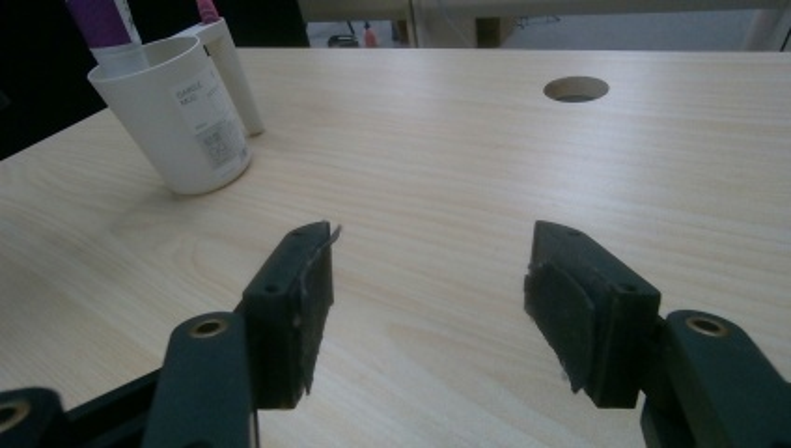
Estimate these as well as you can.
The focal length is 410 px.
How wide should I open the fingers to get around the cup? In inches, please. approximately 2.9 inches
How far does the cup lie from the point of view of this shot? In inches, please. approximately 10.5 inches
